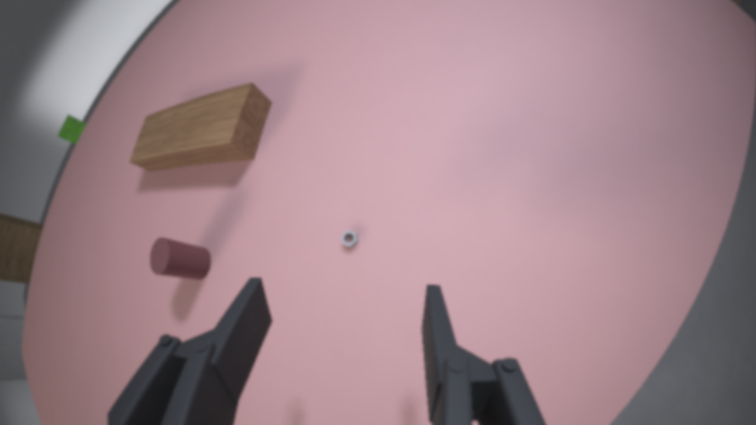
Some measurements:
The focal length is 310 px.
**Is the separation between the cylinder and the tool tip below 20 centimeters? True or false?**
True

**Is the separation between the block and the tool tip below 13 centimeters? True or false?**
False

**Is the separation between the surface at (260,148) and the tool tip below 46 centimeters? True or false?**
True

**Is the separation between the nut and the tool tip below 14 centimeters? True or false?**
True

